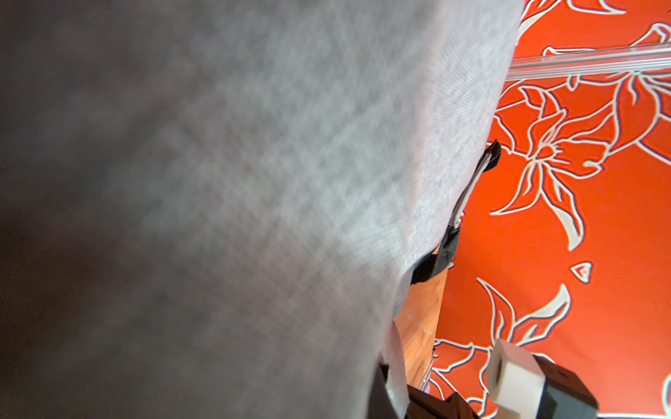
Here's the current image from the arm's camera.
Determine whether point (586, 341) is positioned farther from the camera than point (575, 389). yep
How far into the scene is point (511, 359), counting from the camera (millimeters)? 145 mm
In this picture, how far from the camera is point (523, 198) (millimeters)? 574 mm
